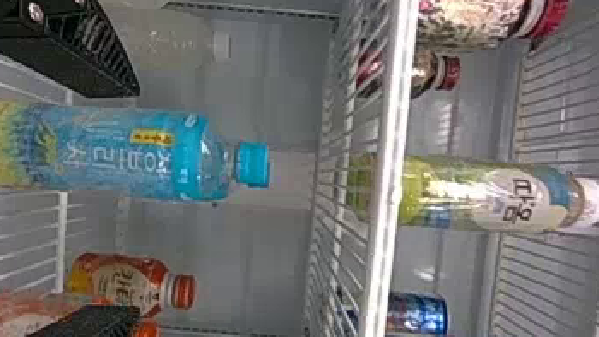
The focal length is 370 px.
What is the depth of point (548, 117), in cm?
49.6
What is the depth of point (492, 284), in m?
0.557
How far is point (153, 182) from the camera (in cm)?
25.5
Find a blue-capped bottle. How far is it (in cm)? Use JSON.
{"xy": [137, 153], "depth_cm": 24.8}
